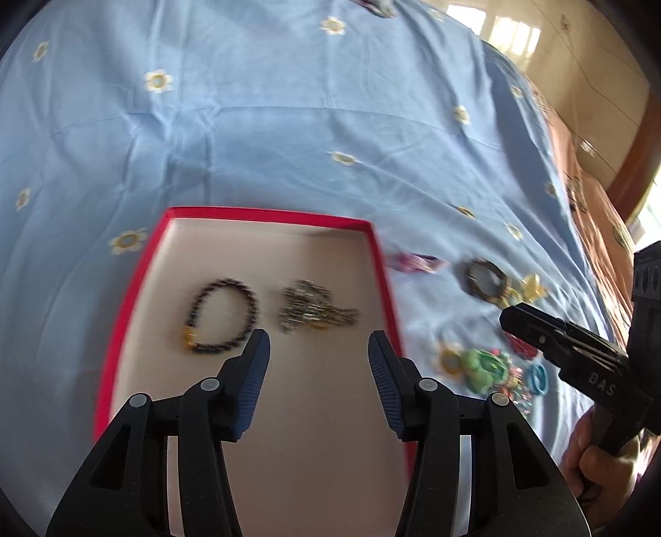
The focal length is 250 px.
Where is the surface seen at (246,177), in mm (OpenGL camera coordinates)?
(-87, 114, -286)

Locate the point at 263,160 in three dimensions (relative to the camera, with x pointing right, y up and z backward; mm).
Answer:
(-75, 151, -316)

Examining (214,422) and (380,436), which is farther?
(380,436)

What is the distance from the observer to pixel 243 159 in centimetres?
31.1

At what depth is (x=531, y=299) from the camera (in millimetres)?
259

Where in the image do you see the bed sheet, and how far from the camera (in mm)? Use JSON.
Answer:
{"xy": [288, 123], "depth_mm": 357}

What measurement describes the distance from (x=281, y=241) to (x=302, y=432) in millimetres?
176

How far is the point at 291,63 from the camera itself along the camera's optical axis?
1.065 ft

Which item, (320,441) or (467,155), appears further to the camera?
(467,155)

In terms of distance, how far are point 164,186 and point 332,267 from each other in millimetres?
247

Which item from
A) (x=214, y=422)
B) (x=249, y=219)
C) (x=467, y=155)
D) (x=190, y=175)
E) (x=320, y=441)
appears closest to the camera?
(x=214, y=422)

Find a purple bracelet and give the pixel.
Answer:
[415, 262]

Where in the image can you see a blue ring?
(537,378)

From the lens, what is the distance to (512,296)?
260 mm

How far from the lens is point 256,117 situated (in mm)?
341

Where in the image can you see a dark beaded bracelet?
(225, 316)

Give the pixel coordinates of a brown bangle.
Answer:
(486, 283)

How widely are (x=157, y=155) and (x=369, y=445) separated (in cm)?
43.1

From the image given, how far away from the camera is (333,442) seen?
149mm

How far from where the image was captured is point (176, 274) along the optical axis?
0.206 metres

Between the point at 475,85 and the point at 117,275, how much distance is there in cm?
78.2

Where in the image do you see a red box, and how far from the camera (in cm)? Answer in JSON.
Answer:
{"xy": [264, 215], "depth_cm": 24.3}

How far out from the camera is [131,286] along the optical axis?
6.34 inches
